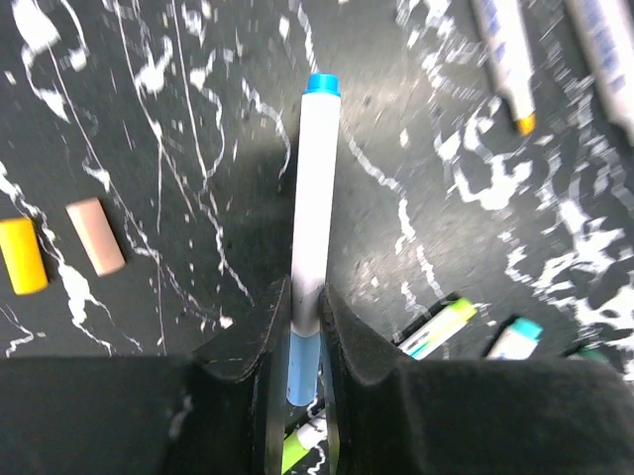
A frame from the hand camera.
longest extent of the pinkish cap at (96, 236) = 1.2 inches.
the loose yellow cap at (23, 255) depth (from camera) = 6.3 inches.
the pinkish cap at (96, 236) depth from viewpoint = 6.3 inches.
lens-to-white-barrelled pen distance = 5.2 inches.
